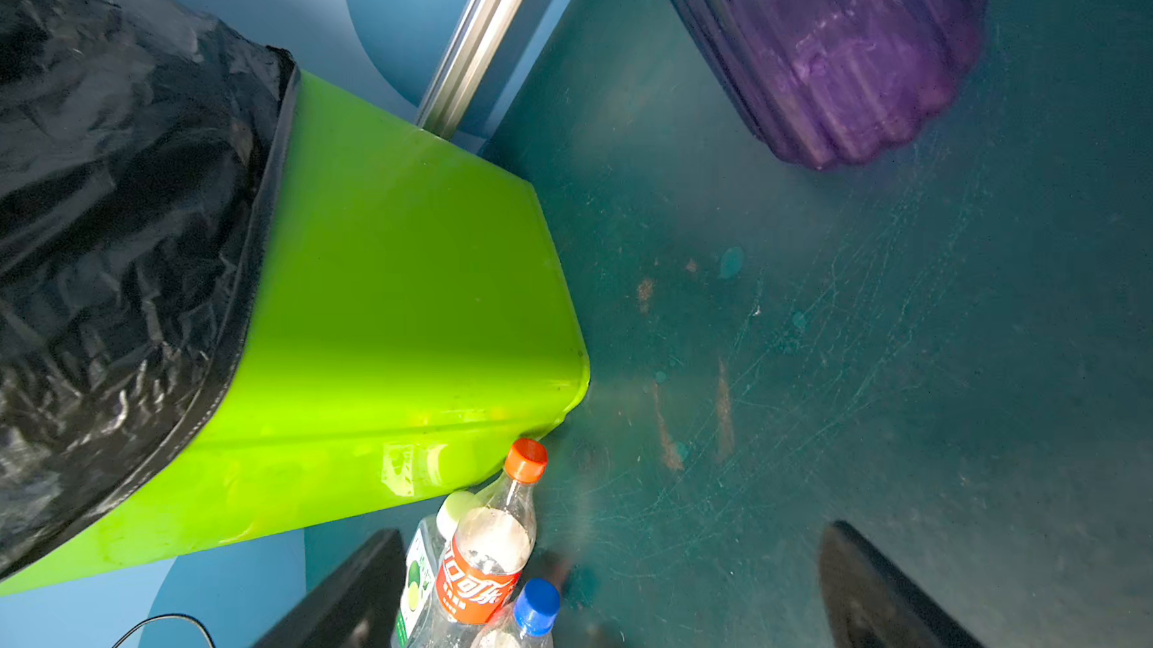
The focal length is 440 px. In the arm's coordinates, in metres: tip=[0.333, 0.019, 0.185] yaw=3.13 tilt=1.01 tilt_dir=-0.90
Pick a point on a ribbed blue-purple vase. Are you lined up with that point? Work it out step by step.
Ribbed blue-purple vase: pixel (830, 53)
Going straight down, the gripper lands at: (844, 473)
Error right in the picture ~ 0.039 m (measured in the arm's xy plane; from this camera angle, the point appears left of the landing spot)
Error up in the picture ~ 0.146 m
Picture right, in the arm's axes = (cos(yaw), sin(yaw)) = (cos(3.13), sin(3.13)) = (-1.000, 0.012)
Picture up, in the arm's axes = (-sin(yaw), cos(yaw)) = (-0.012, -1.000)
Move = error right * picture right + error up * picture up = 0.039 * (-1.000, 0.012) + 0.146 * (-0.012, -1.000) = (-0.041, -0.146) m
Goal = tip + move = (0.333, 0.019) + (-0.041, -0.146) = (0.292, -0.127) m
Distance to move = sqrt((-0.041)**2 + (-0.146)**2) = 0.152 m
Lined up (within 0.02 m)? 0.152 >= 0.02, so no
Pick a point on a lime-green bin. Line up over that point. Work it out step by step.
Lime-green bin: pixel (387, 318)
Going straight down, the gripper lands at: (844, 473)
Error right in the picture ~ -0.175 m
Error up in the picture ~ 0.076 m
Picture right, in the arm's axes = (cos(yaw), sin(yaw)) = (cos(3.13), sin(3.13)) = (-1.000, 0.012)
Picture up, in the arm's axes = (-sin(yaw), cos(yaw)) = (-0.012, -1.000)
Move = error right * picture right + error up * picture up = -0.175 * (-1.000, 0.012) + 0.076 * (-0.012, -1.000) = (0.174, -0.078) m
Goal = tip + move = (0.333, 0.019) + (0.174, -0.078) = (0.507, -0.059) m
Distance to move = sqrt(0.174**2 + (-0.078)**2) = 0.191 m
Lined up to begin with (within 0.02 m)? 0.191 >= 0.02, so no
